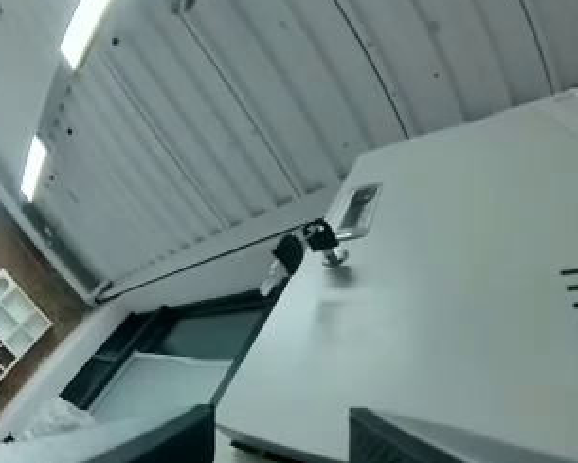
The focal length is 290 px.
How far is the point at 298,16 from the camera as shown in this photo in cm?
125.7

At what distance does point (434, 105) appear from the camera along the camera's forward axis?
4.154ft

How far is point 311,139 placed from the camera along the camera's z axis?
1.611m

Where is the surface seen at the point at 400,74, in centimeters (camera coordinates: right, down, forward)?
(52.5, -74.7, 125.3)

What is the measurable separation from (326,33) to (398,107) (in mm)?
494

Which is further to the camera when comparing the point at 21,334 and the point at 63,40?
the point at 21,334

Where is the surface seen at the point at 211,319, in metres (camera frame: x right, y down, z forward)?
(-0.666, 0.747, 2.318)

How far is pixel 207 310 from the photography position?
2427 mm

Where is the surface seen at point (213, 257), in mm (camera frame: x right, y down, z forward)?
(-583, 192, 2152)

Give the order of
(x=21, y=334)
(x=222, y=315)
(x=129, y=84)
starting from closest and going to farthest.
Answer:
(x=129, y=84) < (x=222, y=315) < (x=21, y=334)

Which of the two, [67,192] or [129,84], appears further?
[67,192]

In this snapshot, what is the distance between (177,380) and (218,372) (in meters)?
0.407

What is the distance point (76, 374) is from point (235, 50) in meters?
3.647

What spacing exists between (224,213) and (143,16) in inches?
57.64

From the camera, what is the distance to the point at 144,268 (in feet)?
10.593

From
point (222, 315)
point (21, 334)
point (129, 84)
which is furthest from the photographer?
point (21, 334)

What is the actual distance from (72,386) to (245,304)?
8.140ft

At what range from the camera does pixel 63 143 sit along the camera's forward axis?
2.435 m

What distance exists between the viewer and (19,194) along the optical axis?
3.029 meters

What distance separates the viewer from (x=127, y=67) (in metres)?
1.719

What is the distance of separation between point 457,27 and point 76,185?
3533 millimetres

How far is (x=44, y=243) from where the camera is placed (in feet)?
10.920

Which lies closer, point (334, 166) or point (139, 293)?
point (334, 166)
